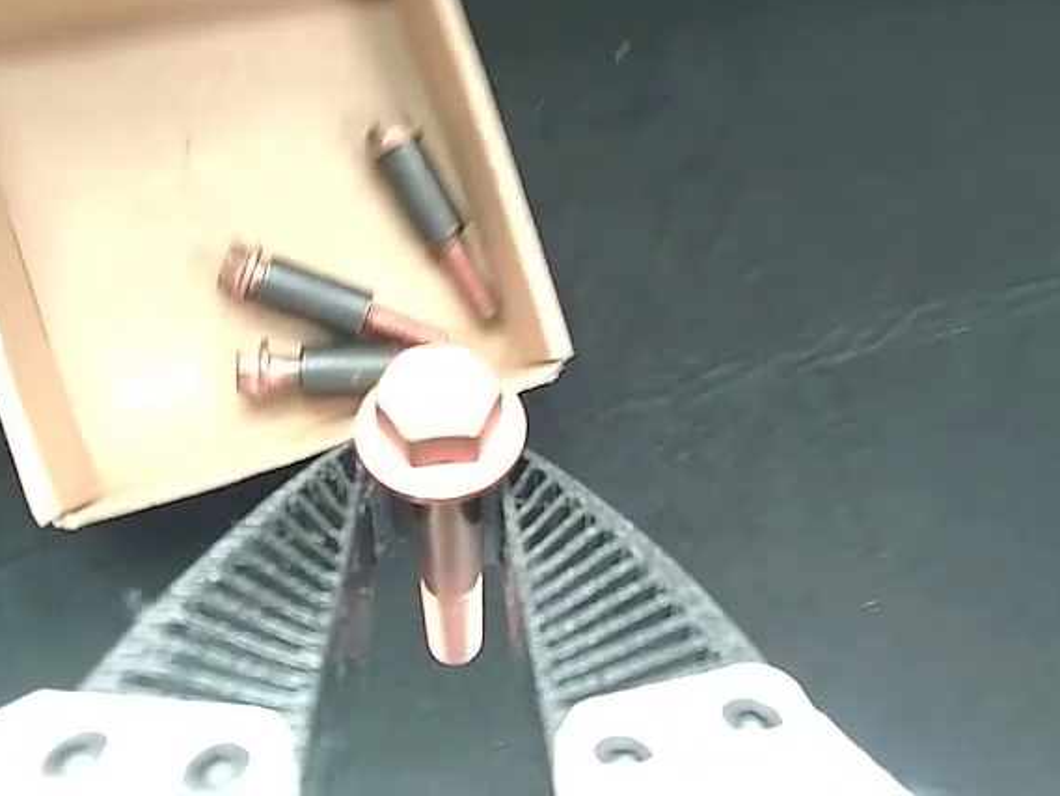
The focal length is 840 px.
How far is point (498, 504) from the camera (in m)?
0.118
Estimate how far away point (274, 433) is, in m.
0.271
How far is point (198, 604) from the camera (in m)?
0.090
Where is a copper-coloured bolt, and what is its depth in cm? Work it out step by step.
Position in the image: (278, 284)
Opposite edges: (222, 264), (445, 338)
Span in the image = sqrt((445 - 222)^2 + (338 - 264)^2) = 235 px
True span ≈ 7.4 cm
Depth = focal length * true span / span in the image = 840 * 7.4 / 235 = 26.5 cm
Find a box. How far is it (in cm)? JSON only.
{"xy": [153, 97], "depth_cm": 26.7}
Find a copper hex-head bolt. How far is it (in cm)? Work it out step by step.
Position in the image: (403, 161)
Opposite edges: (382, 124), (490, 319)
Span in the image = sqrt((490 - 382)^2 + (319 - 124)^2) = 223 px
True span ≈ 7.4 cm
Depth = focal length * true span / span in the image = 840 * 7.4 / 223 = 27.9 cm
